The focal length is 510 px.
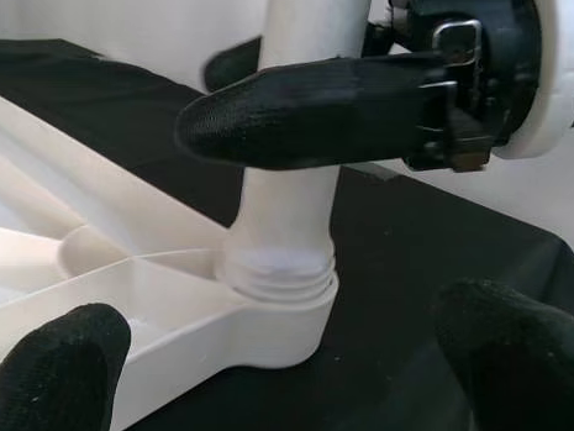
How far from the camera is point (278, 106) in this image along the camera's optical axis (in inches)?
5.12

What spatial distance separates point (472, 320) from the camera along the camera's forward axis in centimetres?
8.8

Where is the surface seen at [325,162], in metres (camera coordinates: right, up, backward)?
(0.010, 0.014, -0.139)

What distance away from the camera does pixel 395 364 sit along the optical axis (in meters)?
0.27

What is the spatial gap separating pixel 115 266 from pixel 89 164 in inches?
5.49

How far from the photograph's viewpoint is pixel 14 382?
64 mm

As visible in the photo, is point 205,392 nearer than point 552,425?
No

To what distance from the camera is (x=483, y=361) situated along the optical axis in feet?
0.28

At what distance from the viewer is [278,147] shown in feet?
0.44

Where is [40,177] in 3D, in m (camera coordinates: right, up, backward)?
(-0.165, 0.026, -0.326)

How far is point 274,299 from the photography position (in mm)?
219

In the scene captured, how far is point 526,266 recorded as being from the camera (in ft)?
1.34

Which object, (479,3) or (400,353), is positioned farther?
(400,353)

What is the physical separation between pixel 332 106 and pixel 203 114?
0.04 meters

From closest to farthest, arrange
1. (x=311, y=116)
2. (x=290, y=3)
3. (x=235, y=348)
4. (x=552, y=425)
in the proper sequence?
(x=552, y=425)
(x=311, y=116)
(x=290, y=3)
(x=235, y=348)

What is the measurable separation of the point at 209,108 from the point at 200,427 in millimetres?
136

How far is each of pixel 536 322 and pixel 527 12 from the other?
102 millimetres

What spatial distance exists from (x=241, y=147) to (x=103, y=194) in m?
0.22

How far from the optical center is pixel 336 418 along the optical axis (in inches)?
8.97

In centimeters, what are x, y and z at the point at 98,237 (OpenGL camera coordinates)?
(-10.3, -1.2, -26.8)

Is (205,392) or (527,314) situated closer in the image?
(527,314)

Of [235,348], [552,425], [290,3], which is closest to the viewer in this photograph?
[552,425]

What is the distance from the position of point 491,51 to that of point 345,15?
0.170 ft
